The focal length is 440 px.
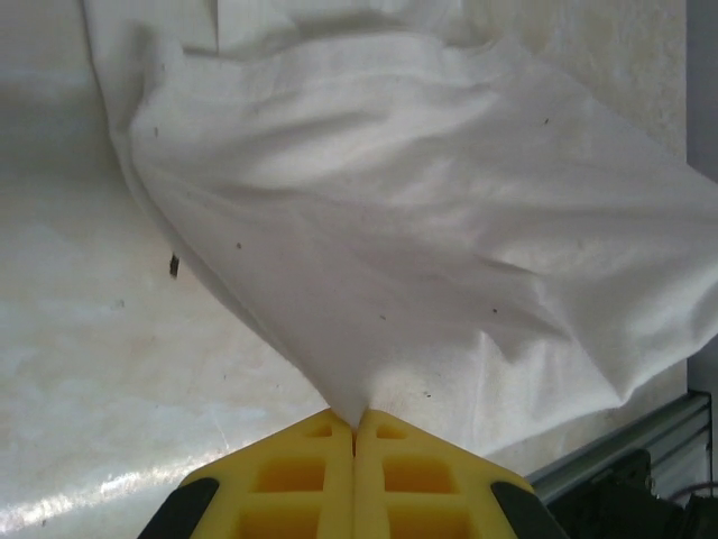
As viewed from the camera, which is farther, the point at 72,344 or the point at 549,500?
the point at 549,500

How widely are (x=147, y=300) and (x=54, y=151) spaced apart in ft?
0.243

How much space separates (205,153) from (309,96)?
67 millimetres

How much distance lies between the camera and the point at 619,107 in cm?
46.8

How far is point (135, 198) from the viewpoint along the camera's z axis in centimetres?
18.6

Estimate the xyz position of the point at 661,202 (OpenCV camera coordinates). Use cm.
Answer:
(21.7, -4.9, 30.6)

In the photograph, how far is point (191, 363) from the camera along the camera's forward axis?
21.7 centimetres

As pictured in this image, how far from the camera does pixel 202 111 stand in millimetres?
205

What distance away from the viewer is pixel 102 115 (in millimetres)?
195

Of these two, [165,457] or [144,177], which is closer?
[144,177]

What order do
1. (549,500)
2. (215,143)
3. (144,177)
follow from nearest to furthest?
(144,177) → (215,143) → (549,500)

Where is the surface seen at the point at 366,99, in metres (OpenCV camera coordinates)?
(0.008, -0.099, 0.251)

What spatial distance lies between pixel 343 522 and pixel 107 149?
0.199 m

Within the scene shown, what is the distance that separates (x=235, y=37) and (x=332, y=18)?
69 millimetres

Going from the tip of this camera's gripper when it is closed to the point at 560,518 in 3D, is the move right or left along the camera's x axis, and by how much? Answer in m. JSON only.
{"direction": "right", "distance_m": 0.188}

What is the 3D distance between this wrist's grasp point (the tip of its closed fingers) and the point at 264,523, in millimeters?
37

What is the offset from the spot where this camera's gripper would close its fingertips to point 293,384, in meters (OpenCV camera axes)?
(-0.034, 0.029, 0.156)

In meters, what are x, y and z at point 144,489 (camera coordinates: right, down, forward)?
(-0.098, 0.102, 0.206)

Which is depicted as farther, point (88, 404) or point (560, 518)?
point (560, 518)

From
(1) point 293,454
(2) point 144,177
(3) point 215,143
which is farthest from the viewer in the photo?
(3) point 215,143

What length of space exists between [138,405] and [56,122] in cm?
13.0

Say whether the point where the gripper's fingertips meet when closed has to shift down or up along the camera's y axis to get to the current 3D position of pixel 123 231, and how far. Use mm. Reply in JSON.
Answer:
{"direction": "up", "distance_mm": 53}

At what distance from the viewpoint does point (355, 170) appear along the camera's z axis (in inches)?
9.62

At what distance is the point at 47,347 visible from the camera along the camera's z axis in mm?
184

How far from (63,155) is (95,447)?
129 millimetres

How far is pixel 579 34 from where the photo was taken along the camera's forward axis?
0.421 metres

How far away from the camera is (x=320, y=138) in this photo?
23.0cm
